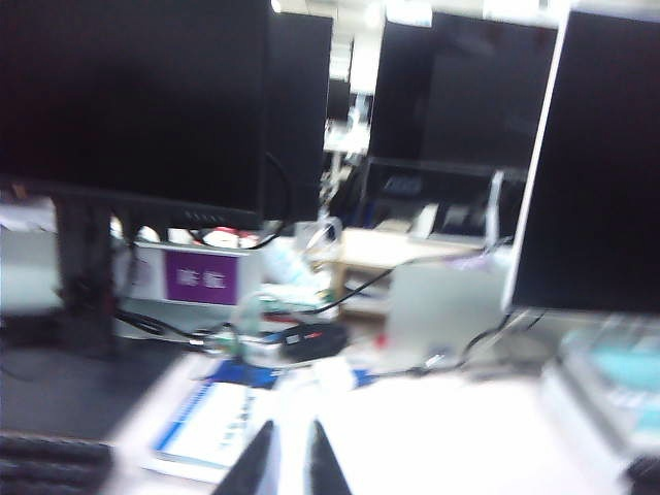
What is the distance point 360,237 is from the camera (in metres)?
0.900

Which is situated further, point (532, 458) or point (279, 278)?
point (279, 278)

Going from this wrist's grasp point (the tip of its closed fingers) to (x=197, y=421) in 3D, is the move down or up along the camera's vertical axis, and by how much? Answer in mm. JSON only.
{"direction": "down", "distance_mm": 158}

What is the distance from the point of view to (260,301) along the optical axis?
2.403 feet

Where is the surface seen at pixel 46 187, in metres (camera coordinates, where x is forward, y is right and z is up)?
(0.494, -0.306, 0.065)

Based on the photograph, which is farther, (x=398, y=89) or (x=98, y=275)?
(x=398, y=89)

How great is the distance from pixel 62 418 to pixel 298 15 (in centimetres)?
59.8

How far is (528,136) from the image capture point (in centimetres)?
81.3

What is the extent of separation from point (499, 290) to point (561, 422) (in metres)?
0.191

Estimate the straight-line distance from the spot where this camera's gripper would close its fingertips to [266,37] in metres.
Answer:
0.442

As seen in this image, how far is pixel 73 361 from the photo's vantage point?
25.16 inches

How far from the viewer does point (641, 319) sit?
1.746 ft

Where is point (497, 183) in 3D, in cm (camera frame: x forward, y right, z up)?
(81.8, 27.7, 11.5)

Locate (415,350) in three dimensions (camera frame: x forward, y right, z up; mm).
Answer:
(736, 120, -160)

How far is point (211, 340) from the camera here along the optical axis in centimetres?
70.7

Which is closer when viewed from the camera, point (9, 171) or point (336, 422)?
point (9, 171)

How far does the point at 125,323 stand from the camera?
704mm

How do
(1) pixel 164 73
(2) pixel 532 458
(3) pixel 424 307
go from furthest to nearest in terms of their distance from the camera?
(3) pixel 424 307, (2) pixel 532 458, (1) pixel 164 73

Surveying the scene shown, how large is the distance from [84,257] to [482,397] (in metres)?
0.564

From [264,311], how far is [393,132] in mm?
372

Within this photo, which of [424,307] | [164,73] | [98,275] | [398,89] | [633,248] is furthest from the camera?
[398,89]

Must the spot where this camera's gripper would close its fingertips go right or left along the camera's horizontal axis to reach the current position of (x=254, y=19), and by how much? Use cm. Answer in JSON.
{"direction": "left", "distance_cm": 7.2}

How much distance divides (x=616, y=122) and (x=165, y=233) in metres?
0.615

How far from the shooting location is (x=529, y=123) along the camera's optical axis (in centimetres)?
80.8

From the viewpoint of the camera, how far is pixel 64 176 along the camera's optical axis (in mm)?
491

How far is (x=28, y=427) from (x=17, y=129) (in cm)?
32.2

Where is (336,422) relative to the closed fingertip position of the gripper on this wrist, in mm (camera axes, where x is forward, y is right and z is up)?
(490, 7, -179)
